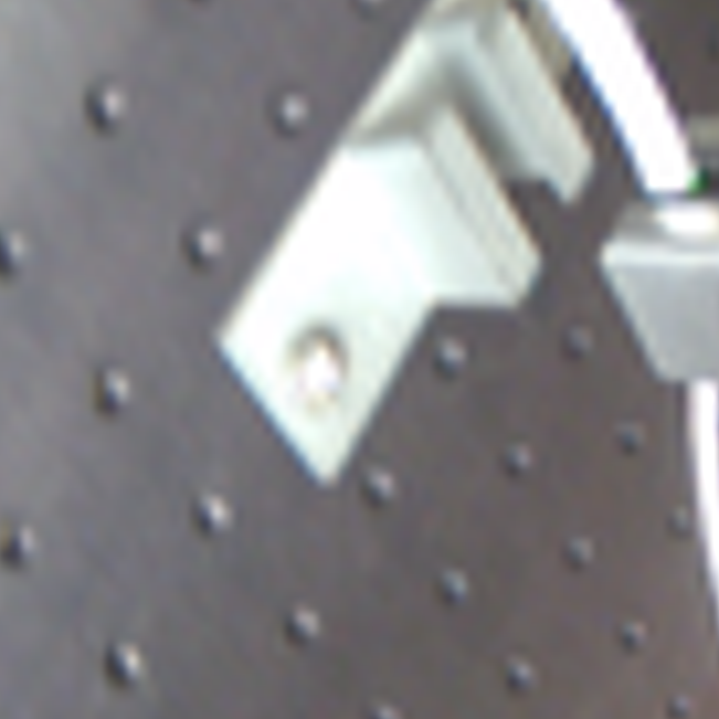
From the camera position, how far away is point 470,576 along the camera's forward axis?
0.224 metres

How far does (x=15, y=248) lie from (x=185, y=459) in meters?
0.040

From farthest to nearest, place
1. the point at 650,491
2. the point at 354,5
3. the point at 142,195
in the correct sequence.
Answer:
the point at 650,491
the point at 354,5
the point at 142,195

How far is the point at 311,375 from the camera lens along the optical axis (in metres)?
0.195

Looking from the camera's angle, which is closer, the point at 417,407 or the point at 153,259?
the point at 153,259

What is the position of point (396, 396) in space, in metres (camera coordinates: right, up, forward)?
(0.007, -0.005, 0.213)

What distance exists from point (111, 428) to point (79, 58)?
46 mm

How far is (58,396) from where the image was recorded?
6.92 inches

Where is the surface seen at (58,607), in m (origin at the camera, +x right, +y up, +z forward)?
(-0.049, -0.031, 0.177)

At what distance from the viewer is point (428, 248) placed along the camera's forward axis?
201 millimetres

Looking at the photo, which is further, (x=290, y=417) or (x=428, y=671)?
(x=428, y=671)

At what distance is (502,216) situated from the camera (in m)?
0.188

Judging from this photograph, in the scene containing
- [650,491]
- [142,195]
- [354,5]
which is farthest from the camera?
[650,491]

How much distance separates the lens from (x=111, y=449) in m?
0.181

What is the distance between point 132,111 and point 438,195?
0.052m

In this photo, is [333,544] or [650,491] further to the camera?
[650,491]

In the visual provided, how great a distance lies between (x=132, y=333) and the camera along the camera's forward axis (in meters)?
0.182

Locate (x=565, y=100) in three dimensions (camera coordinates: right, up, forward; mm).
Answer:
(45, 42, 234)

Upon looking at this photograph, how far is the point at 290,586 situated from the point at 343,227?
0.050 metres

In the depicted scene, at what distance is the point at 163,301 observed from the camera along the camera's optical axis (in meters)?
0.186

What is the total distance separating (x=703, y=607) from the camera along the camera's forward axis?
26.6 cm

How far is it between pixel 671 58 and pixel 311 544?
0.124m

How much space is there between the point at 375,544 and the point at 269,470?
0.026m
